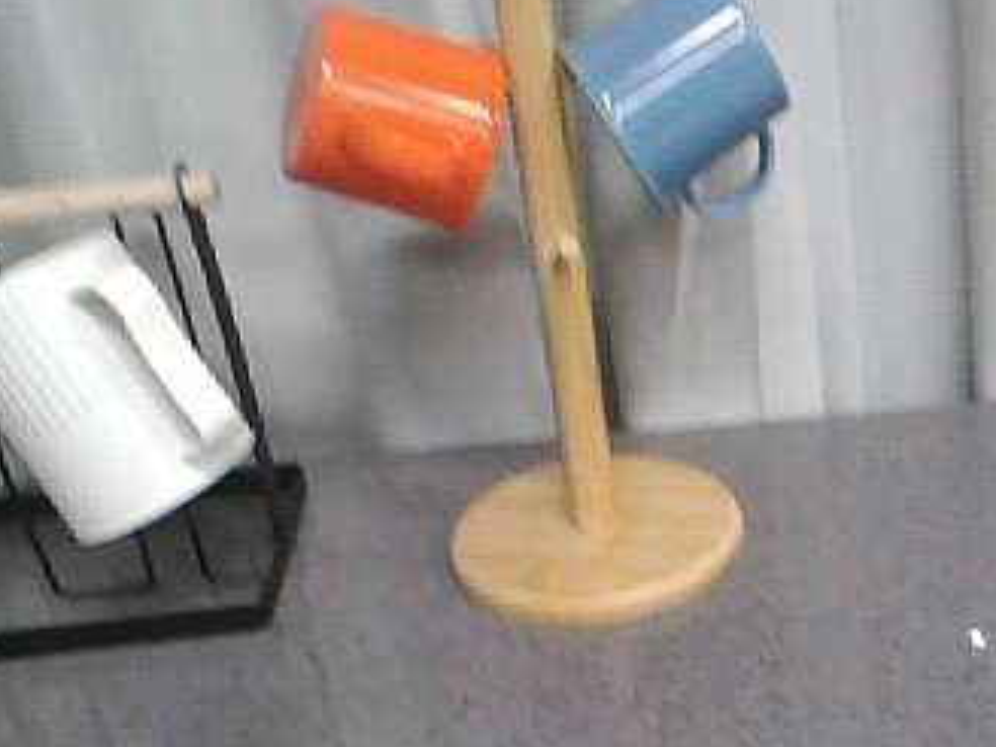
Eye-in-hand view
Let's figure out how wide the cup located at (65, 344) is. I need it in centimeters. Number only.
8.2
